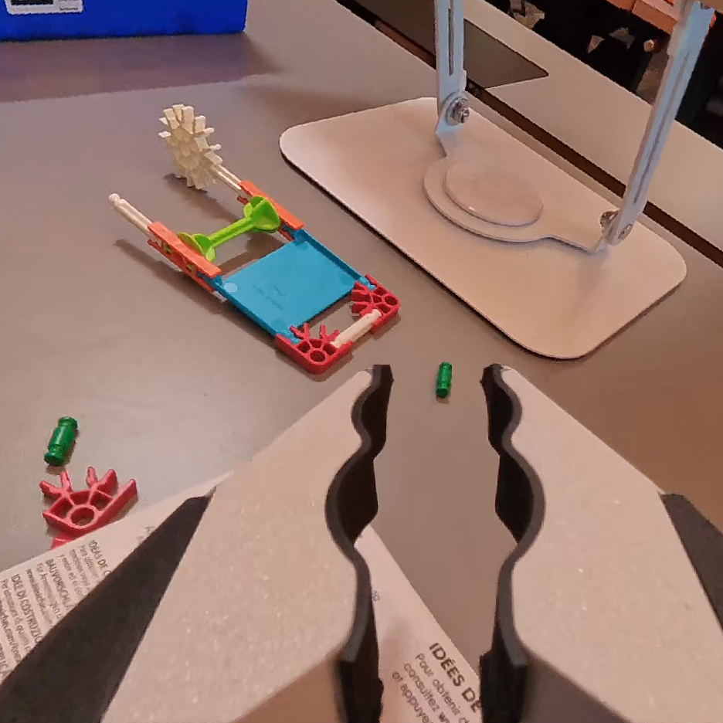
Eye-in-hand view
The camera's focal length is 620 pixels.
More than 600 millimetres between the camera and the green peg at column 442, row 378? Yes or no?
No

The spot at column 268, row 237 is how far from the camera?
About 331 millimetres from the camera.

How far back from the lens is the spot at column 663, row 638?
Depth: 65 millimetres.

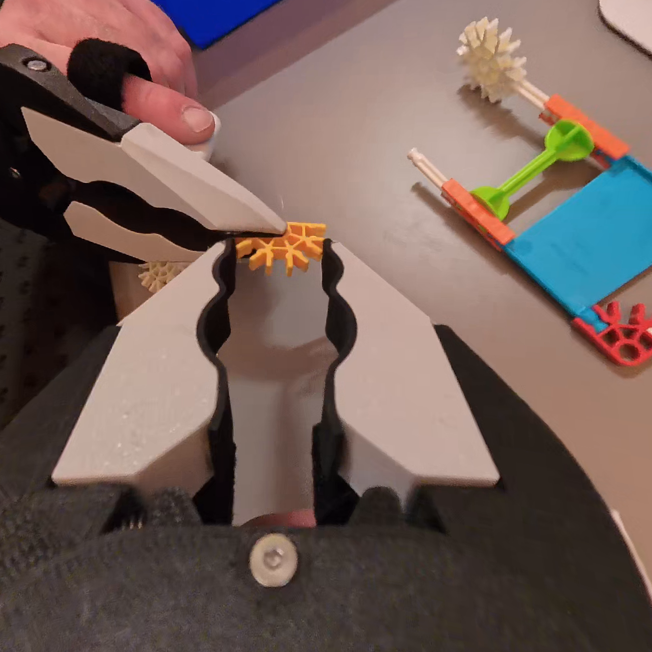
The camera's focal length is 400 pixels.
More than 450 millimetres between the camera and the grey table at column 370, row 114? Yes or no?
No

The yellow half-snowflake connector at column 282, row 244 is how far from the camera?
About 150 millimetres from the camera.

How far back from the lens is the spot at column 402, row 49?
Depth: 227 millimetres.

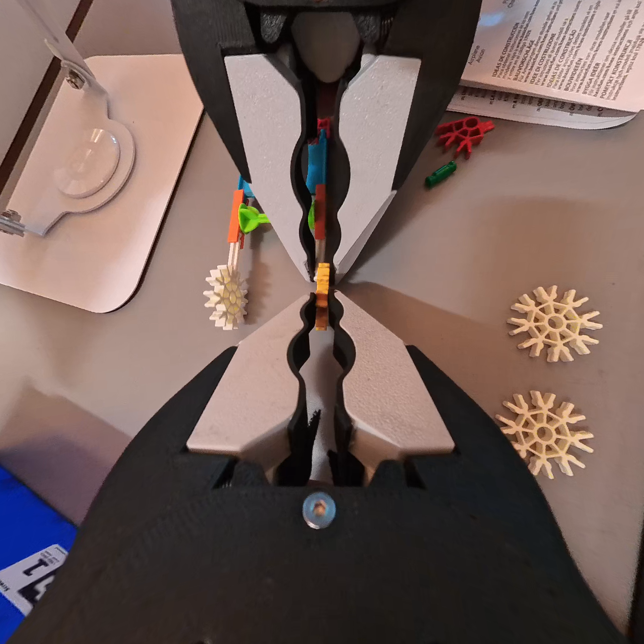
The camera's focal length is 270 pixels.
More than 300 millimetres between the camera and the red connector at column 463, row 134? Yes or no?
No

The blue box at column 28, row 522 is how far from the camera?
About 162 millimetres from the camera.

How far back from the lens is the printed booklet at column 557, row 69?
Depth: 143 millimetres.

